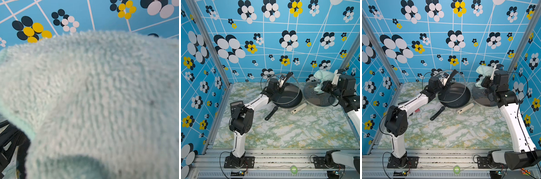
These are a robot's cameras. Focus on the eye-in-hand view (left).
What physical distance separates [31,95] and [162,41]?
0.065 m

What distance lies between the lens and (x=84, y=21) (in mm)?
460

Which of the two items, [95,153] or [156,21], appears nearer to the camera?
[95,153]

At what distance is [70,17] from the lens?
0.448 metres

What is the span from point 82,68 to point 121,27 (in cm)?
47.1

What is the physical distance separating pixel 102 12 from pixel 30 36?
243mm

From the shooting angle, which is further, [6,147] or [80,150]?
[6,147]

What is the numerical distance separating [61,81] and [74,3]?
0.419 metres

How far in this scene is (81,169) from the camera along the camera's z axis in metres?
0.067

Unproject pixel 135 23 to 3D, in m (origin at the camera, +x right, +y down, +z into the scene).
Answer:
(0.148, -0.200, 0.476)

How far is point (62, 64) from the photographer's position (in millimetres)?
65

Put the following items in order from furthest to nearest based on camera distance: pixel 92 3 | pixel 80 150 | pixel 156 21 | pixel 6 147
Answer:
1. pixel 156 21
2. pixel 92 3
3. pixel 6 147
4. pixel 80 150

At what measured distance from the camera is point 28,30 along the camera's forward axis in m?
0.469

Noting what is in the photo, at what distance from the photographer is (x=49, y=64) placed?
0.066 meters

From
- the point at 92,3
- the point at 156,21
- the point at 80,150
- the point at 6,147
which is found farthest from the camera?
the point at 156,21

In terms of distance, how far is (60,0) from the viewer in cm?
40.8

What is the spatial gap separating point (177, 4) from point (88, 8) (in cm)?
26.4

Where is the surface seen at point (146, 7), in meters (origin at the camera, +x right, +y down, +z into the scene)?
(0.172, -0.230, 0.439)

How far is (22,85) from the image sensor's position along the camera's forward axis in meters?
0.069

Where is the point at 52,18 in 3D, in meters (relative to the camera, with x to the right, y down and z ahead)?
(-0.112, -0.203, 0.444)

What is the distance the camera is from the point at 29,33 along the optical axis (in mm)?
479

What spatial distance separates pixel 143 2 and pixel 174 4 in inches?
3.76
